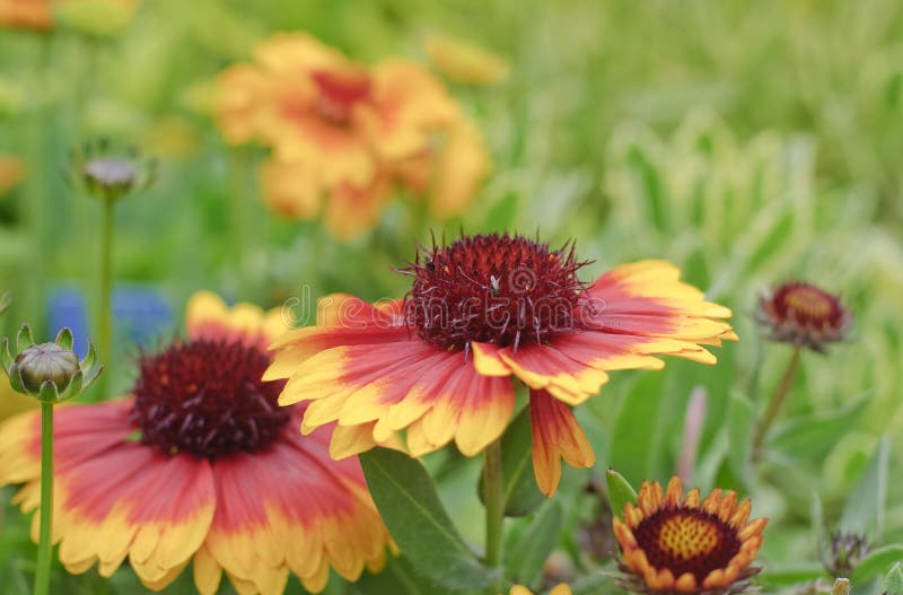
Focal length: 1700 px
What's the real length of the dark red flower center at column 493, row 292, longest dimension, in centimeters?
3.0 centimeters
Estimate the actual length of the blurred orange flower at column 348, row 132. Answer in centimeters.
7.9 centimeters
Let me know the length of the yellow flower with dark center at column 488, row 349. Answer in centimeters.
7.6 centimeters
